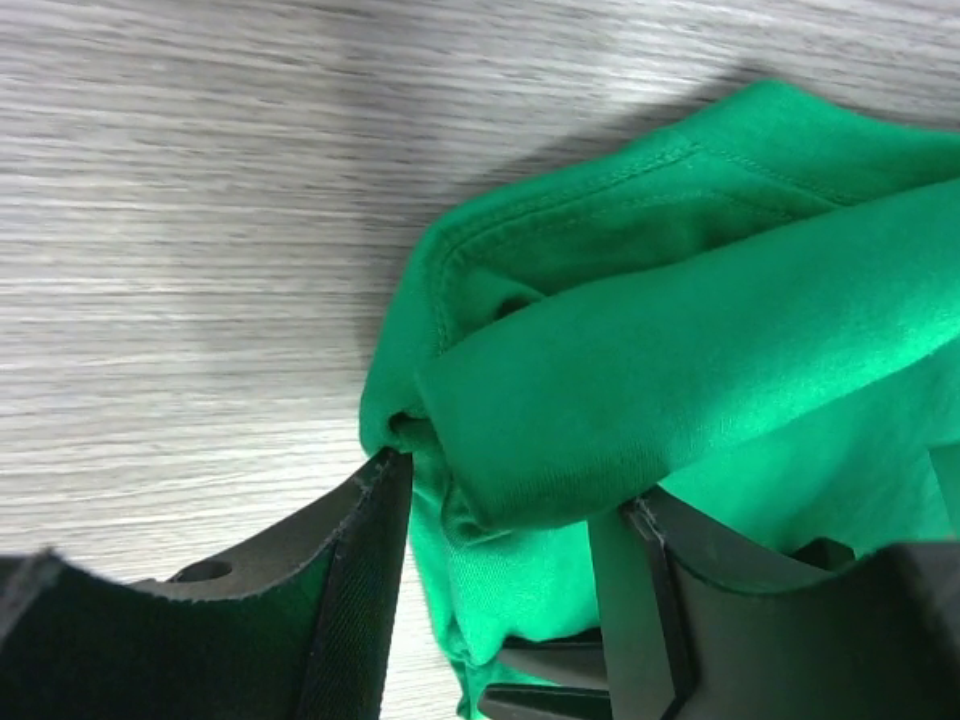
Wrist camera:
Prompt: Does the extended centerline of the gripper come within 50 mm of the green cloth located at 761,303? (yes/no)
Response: no

